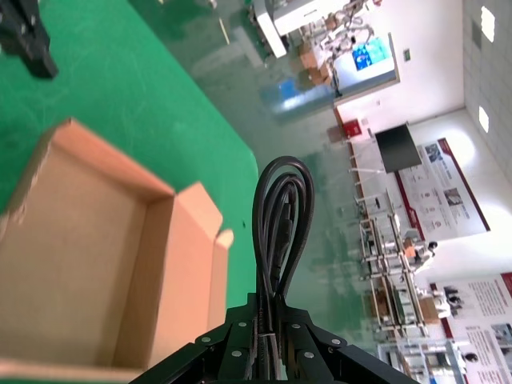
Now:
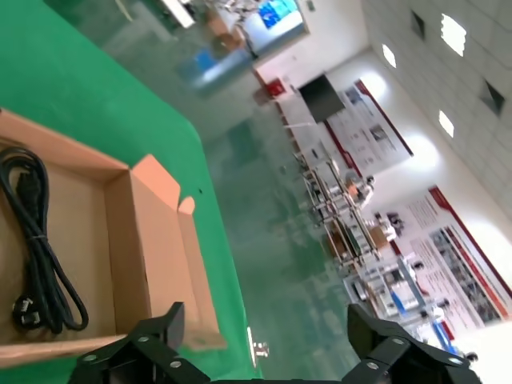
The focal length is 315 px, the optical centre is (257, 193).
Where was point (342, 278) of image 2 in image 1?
[376, 343]
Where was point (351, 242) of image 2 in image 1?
[396, 307]
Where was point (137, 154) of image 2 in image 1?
[189, 178]
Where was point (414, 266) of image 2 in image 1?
[465, 356]
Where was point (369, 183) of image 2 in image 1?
[430, 249]
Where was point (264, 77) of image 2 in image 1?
[343, 115]
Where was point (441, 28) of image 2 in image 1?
out of view
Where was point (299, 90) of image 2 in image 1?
[376, 135]
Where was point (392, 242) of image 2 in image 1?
[444, 320]
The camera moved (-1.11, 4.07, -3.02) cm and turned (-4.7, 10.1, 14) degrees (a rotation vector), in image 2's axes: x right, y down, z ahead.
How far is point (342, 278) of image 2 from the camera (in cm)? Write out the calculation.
Match in image 1: (376, 343)
Lens distortion: small
Without the rotation = (376, 343) rotated by (4.7, -10.1, -14) degrees = (340, 282)
Shift in y = 282 − 278 = 4 px, too small to triangulate
Depth by eye ≈ 474.2 cm
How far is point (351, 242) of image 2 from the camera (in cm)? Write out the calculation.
Match in image 1: (396, 307)
Lens distortion: small
Without the rotation = (396, 307) rotated by (4.7, -10.1, -14) degrees = (350, 245)
Shift in y = 245 − 242 = 3 px, too small to triangulate
Depth by eye ≈ 487.4 cm
